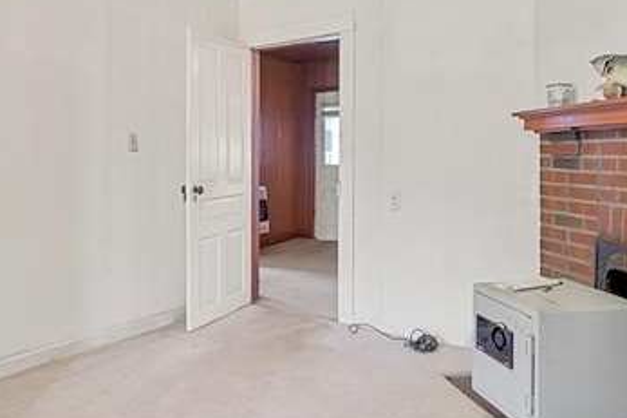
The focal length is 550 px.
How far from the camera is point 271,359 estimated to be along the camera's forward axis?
3.30 meters

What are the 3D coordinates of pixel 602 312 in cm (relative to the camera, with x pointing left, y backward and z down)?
(-110, -220, 39)

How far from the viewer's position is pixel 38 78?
2948 millimetres

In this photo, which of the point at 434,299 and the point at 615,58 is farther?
the point at 434,299

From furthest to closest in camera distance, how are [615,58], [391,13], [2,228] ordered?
[391,13] → [2,228] → [615,58]

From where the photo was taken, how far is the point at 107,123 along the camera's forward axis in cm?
335

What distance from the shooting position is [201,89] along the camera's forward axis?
3.70m

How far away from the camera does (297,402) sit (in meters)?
2.74

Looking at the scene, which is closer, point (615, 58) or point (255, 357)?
point (615, 58)

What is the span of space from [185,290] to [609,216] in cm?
274

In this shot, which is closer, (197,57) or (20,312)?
(20,312)

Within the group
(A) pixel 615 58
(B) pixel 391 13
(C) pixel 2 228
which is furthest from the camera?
(B) pixel 391 13

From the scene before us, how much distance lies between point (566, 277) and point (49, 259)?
2826mm

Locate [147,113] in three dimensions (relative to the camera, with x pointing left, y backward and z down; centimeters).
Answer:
(114, -363, -66)

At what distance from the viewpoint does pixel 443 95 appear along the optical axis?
11.5 feet

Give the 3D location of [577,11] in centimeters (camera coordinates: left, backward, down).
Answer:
(-137, -285, -103)

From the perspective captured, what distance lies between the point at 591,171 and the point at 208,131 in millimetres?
2374

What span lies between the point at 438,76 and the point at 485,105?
1.17ft

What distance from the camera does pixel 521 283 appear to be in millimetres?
2551

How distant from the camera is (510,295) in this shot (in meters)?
2.36

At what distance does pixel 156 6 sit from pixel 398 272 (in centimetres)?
247

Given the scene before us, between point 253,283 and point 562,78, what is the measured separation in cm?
276

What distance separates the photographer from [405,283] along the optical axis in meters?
3.73
